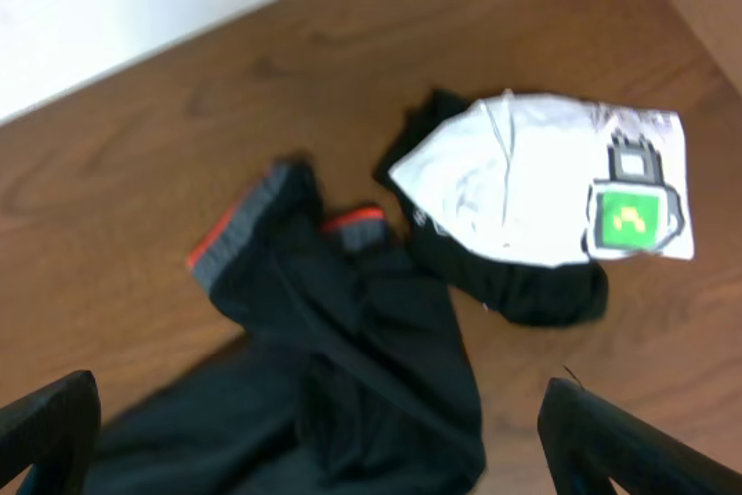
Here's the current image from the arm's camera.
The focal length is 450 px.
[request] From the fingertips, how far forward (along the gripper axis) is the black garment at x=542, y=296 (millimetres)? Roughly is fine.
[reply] 281 mm
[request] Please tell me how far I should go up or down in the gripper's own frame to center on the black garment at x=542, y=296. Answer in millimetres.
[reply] Down by 139 mm
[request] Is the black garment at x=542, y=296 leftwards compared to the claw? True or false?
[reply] False
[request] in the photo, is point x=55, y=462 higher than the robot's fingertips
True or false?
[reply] False
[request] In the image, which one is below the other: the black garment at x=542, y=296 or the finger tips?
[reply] The finger tips
